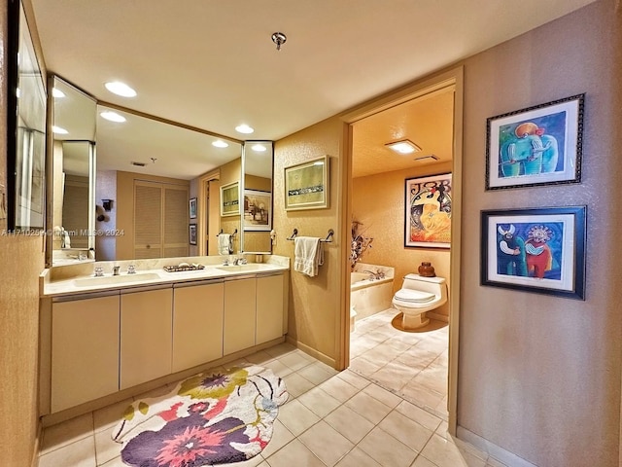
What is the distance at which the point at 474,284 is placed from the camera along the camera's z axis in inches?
59.6

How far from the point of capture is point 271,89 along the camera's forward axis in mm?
1841

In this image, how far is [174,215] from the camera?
2574 mm

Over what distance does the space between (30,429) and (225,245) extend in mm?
1922

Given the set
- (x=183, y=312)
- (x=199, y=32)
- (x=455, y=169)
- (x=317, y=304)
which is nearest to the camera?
(x=199, y=32)

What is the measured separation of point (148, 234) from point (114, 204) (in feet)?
1.24

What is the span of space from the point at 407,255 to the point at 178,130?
138 inches

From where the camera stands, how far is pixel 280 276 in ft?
9.17

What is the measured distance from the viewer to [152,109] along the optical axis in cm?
219

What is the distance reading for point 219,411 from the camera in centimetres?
176

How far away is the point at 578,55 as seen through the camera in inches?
46.7

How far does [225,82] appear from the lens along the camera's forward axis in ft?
5.76

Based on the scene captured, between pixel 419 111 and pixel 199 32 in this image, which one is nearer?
pixel 199 32

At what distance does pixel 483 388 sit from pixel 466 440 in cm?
36

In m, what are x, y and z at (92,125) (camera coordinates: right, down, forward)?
(-1.80, -0.89, 2.07)

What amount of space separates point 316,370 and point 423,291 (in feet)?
6.44

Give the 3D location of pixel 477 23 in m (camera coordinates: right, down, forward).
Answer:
(0.84, -1.05, 1.26)

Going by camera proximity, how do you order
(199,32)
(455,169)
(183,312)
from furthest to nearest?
(183,312), (455,169), (199,32)

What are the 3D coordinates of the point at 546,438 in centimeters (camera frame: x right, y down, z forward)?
(118, 103, 126)

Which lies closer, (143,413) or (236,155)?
(143,413)

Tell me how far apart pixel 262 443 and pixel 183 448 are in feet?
1.50

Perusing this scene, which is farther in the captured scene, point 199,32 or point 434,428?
point 434,428

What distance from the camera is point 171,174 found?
2.58 meters
